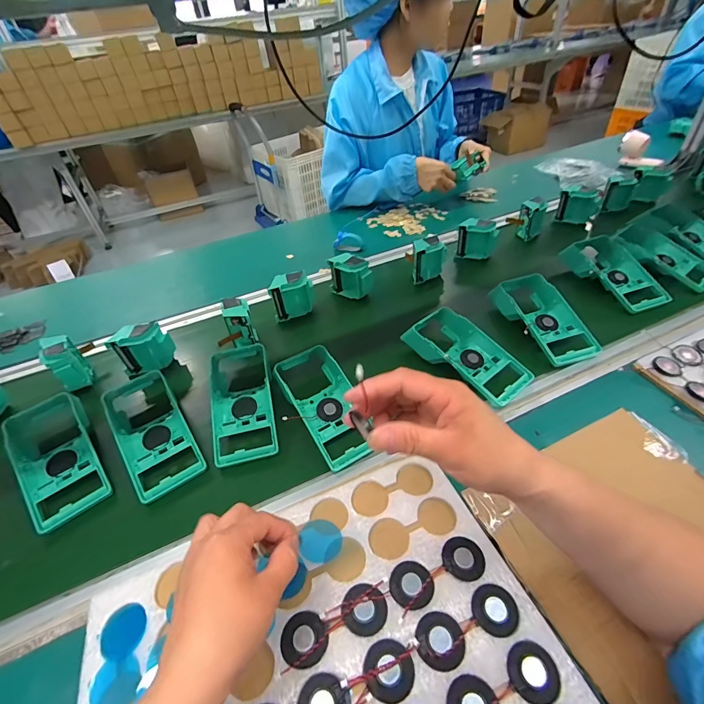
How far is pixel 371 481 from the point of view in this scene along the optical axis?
0.369m

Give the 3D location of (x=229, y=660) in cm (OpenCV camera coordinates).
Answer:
(-6.6, 16.7, 20.1)

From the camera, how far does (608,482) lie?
447 millimetres

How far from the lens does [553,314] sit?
645 mm

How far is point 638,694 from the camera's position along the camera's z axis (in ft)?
0.962

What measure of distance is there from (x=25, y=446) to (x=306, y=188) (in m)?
2.300

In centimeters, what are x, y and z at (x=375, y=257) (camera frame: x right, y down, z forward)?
(5.1, -20.8, 81.6)

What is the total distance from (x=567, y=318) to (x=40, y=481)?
79.2 cm

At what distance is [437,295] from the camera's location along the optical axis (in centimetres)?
77.1

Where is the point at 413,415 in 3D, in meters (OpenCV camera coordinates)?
(0.051, 0.052, 0.304)

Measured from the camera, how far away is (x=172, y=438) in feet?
1.625

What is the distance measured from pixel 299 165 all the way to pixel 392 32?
1.532 meters

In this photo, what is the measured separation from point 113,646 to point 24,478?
11.34 inches

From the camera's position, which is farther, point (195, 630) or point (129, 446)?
point (129, 446)

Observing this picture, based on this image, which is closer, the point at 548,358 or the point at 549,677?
the point at 549,677

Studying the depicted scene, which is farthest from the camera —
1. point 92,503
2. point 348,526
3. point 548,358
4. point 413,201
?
point 413,201

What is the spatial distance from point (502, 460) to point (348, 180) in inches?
37.72

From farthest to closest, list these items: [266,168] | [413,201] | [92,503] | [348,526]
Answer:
[266,168], [413,201], [92,503], [348,526]

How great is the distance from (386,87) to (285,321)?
0.707 metres

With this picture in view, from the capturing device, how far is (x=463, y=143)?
1.079 metres

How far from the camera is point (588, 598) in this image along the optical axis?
33.2cm

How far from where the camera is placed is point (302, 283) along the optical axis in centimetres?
66.8

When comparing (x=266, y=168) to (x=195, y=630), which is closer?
(x=195, y=630)
